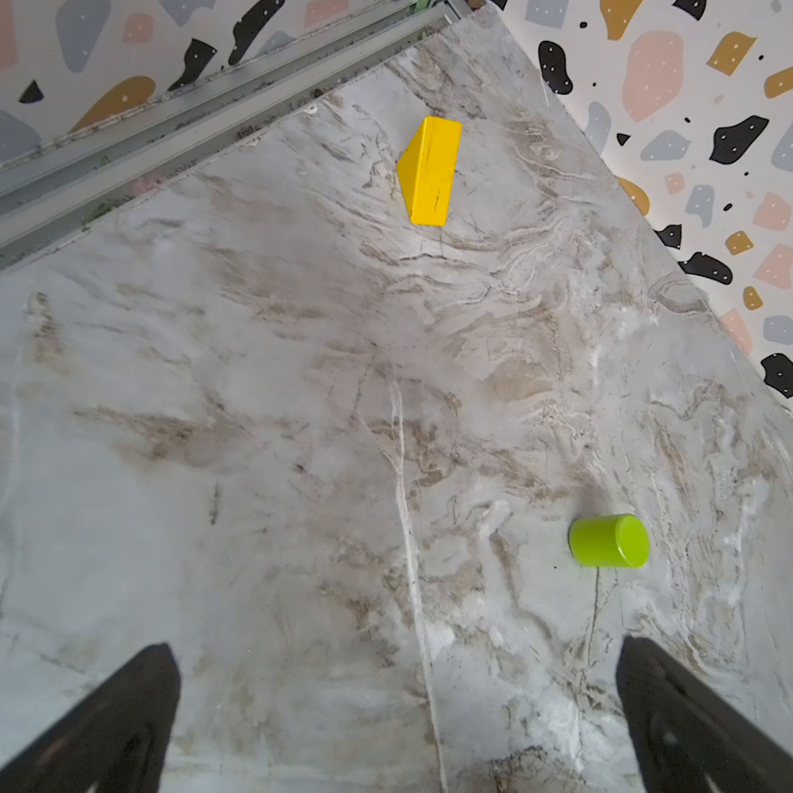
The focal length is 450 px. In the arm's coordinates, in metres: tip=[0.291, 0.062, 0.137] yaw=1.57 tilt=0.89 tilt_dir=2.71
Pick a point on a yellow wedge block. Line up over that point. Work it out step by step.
Yellow wedge block: pixel (431, 172)
Spot straight below the gripper: (264, 623)
Error right in the picture: about 0.077 m
Error up in the picture: about 0.249 m
Picture right, in the arm's axes = (cos(yaw), sin(yaw)) = (cos(1.57), sin(1.57)) = (0.001, 1.000)
Picture up, in the arm's axes = (-sin(yaw), cos(yaw)) = (-1.000, 0.001)
Move = error right * picture right + error up * picture up = 0.077 * (0.001, 1.000) + 0.249 * (-1.000, 0.001) = (-0.249, 0.077) m
Target = tip + move = (0.291, 0.062) + (-0.249, 0.077) = (0.042, 0.139) m
Distance to move = sqrt((-0.249)^2 + 0.077^2) = 0.261 m
Already lined up (within 0.02 m)? 0.261 >= 0.02, so no
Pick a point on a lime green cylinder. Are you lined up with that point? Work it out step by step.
Lime green cylinder: pixel (609, 540)
Spot straight below the gripper: (264, 623)
Error right in the picture: about 0.193 m
Error up in the picture: about 0.036 m
Picture right, in the arm's axes = (cos(yaw), sin(yaw)) = (cos(1.57), sin(1.57)) = (0.001, 1.000)
Picture up, in the arm's axes = (-sin(yaw), cos(yaw)) = (-1.000, 0.001)
Move = error right * picture right + error up * picture up = 0.193 * (0.001, 1.000) + 0.036 * (-1.000, 0.001) = (-0.036, 0.193) m
Target = tip + move = (0.291, 0.062) + (-0.036, 0.193) = (0.255, 0.255) m
Distance to move = sqrt((-0.036)^2 + 0.193^2) = 0.196 m
Lined up (within 0.02 m)? 0.196 >= 0.02, so no
